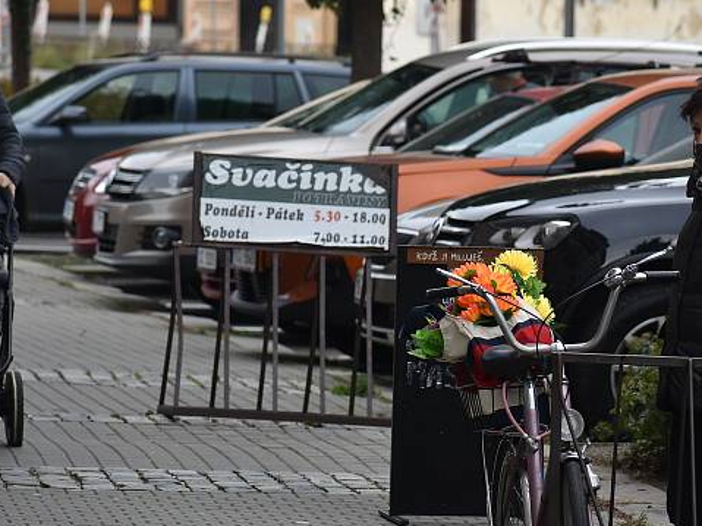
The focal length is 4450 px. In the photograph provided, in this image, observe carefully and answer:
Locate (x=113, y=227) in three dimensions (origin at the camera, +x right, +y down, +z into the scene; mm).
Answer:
(-1768, -262, 33190)

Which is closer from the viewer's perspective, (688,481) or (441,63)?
(688,481)

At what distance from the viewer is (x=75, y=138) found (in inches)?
1605

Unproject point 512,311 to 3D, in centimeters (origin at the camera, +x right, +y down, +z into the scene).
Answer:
(46, 14, 1271)

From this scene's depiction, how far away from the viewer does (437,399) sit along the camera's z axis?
17320 millimetres

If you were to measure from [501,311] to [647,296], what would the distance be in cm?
847

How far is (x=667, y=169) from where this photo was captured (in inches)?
875

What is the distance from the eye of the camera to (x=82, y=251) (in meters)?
34.9

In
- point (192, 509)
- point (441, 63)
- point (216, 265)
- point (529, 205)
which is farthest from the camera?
point (441, 63)

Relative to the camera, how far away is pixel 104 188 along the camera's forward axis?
3419 centimetres

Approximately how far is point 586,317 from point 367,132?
1090 cm

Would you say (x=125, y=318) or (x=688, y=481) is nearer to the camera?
(x=688, y=481)

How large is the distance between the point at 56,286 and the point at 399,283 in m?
17.4

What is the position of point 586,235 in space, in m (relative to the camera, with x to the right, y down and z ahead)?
(1.12, -0.13, 21.10)

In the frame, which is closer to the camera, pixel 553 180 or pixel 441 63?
pixel 553 180

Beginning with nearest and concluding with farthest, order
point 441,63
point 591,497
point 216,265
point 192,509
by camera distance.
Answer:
1. point 591,497
2. point 192,509
3. point 216,265
4. point 441,63

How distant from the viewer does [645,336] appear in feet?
67.8

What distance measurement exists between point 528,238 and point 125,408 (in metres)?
2.48

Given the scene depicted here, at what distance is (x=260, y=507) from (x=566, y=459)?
19.1 ft

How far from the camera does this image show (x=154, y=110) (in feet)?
138

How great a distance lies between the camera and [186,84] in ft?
139

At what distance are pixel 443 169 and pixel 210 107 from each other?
1557 centimetres

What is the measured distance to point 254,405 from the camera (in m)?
23.2
